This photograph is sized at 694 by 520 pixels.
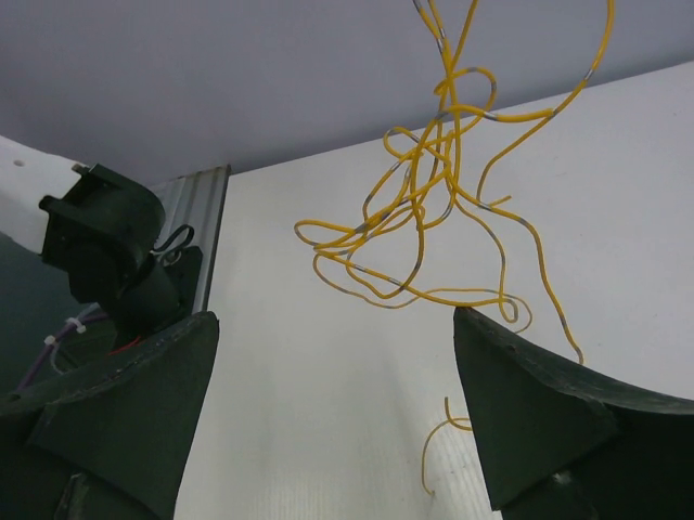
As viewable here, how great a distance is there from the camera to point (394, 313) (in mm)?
375

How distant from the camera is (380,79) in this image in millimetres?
580

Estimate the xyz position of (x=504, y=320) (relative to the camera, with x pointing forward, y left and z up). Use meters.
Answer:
(0.347, -0.126, -0.046)

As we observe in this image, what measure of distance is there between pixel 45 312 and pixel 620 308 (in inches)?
22.27

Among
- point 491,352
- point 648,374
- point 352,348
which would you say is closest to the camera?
point 491,352

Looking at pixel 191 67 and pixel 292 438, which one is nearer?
pixel 292 438

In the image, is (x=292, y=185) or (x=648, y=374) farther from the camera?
(x=292, y=185)

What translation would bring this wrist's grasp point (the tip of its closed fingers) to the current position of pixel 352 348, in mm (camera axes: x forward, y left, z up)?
(209, -8, -52)

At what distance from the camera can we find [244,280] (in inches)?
17.68

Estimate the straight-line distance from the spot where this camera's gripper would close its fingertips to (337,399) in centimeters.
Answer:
19.6

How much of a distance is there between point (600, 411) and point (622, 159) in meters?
0.500

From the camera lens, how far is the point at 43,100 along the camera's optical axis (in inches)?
21.56

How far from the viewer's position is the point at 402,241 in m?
0.443

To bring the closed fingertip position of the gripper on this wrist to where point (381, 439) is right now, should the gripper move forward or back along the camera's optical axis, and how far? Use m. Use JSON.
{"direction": "forward", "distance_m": 0.148}

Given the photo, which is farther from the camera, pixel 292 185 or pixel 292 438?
pixel 292 185

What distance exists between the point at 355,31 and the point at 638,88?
38.7cm

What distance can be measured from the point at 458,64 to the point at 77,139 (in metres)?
0.533

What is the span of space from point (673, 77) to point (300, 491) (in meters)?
0.684

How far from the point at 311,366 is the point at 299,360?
1.3cm

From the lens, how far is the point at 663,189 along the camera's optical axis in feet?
1.376

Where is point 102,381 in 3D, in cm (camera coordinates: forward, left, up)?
(8.4, 4.9, -2.4)

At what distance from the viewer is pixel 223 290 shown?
1.453 ft

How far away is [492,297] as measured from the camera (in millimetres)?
366

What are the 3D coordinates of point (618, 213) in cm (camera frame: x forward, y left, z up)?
(40.7, -25.9, 4.7)

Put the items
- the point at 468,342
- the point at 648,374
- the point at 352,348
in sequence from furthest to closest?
the point at 352,348 → the point at 648,374 → the point at 468,342

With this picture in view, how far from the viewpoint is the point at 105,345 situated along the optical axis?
0.420 metres

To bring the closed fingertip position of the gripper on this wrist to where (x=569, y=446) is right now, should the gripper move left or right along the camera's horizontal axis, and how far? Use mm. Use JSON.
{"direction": "right", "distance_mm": 42}
